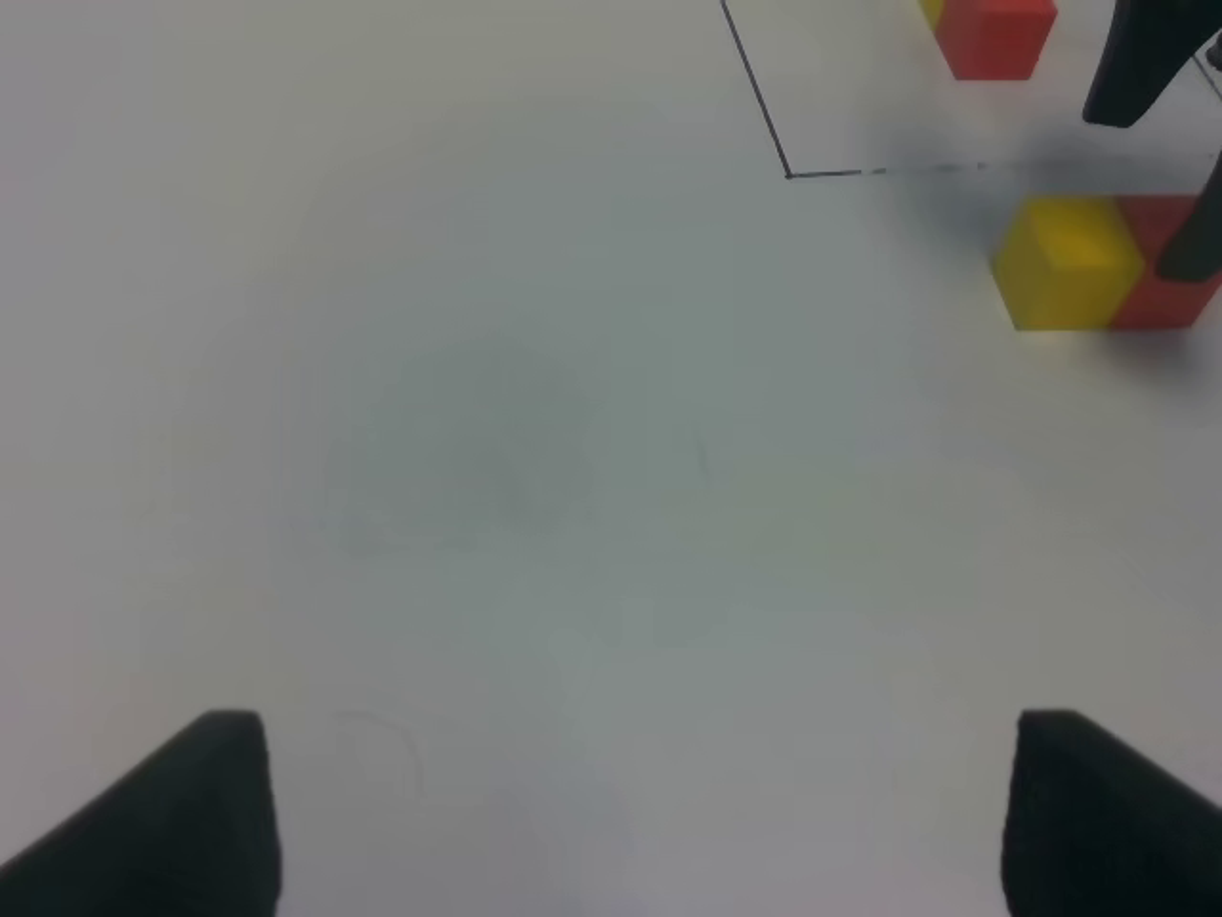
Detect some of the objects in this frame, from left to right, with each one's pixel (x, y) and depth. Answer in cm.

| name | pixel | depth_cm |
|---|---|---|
| yellow cube | [1064, 262] | 45.9 |
| red cube | [1154, 302] | 47.5 |

